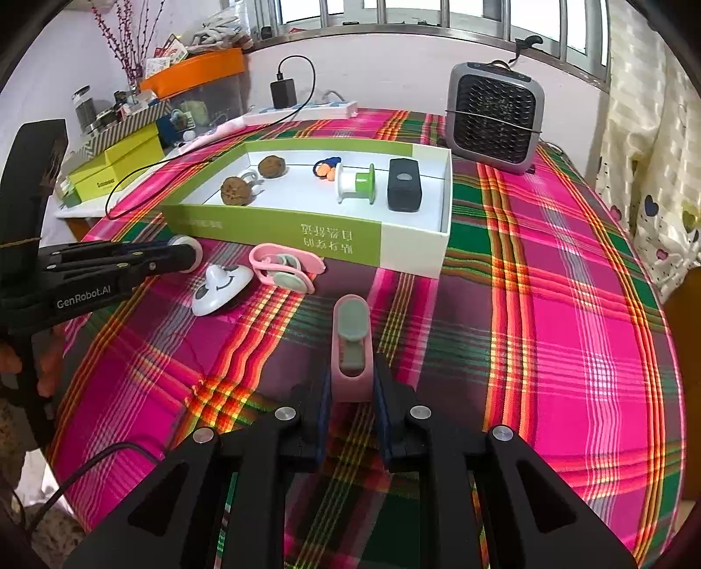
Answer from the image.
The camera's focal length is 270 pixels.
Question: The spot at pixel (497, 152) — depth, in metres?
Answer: I'd estimate 0.248 metres.

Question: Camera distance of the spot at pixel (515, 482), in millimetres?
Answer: It's about 44 millimetres away.

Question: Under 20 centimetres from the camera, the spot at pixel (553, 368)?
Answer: yes

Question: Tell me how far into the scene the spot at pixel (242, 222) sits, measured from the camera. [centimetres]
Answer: Depth: 17.4 centimetres.

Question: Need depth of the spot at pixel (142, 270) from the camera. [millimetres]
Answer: Its depth is about 117 millimetres.

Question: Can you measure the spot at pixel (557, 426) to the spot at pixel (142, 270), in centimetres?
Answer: 23.6 centimetres

